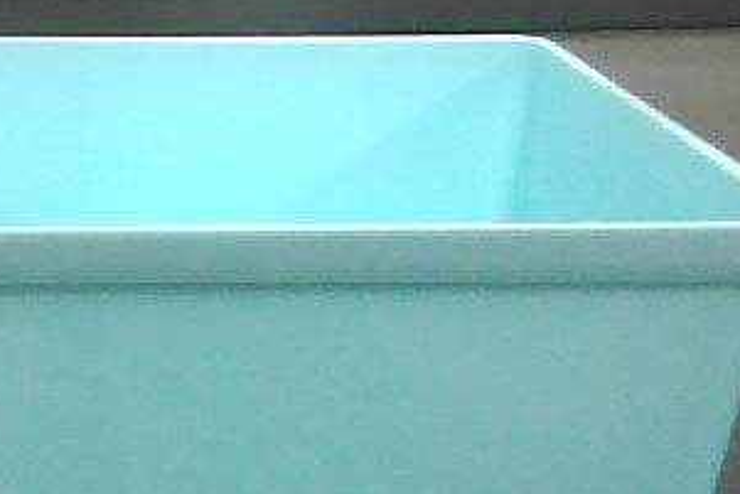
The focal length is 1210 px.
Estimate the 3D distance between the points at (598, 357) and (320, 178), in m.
0.234
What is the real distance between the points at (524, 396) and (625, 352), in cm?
2.5
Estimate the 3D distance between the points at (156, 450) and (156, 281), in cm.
4.5
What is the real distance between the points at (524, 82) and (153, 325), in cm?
26.5
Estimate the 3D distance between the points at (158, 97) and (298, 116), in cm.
5.7
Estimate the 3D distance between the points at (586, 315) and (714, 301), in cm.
2.8
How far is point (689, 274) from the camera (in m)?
0.268
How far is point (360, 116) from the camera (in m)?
0.488
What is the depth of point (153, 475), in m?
0.296
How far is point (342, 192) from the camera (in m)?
0.498
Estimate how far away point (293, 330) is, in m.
0.278
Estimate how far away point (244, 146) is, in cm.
49.3
